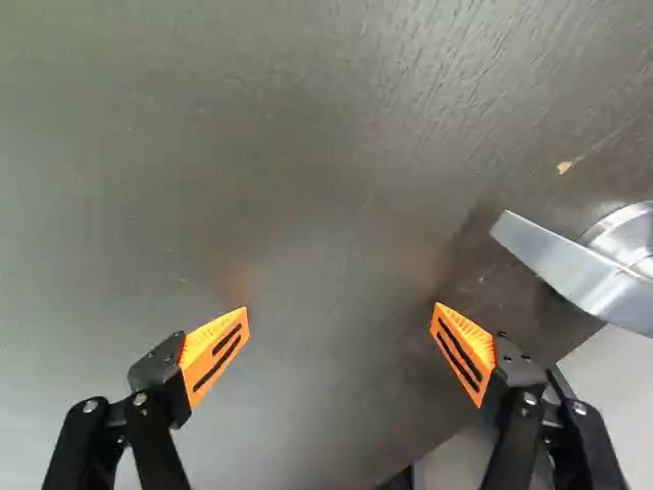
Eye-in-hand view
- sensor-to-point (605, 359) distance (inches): 18
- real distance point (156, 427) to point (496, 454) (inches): 5
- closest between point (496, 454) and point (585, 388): point (496, 454)
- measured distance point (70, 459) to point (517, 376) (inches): 7
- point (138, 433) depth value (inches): 4
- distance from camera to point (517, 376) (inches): 4
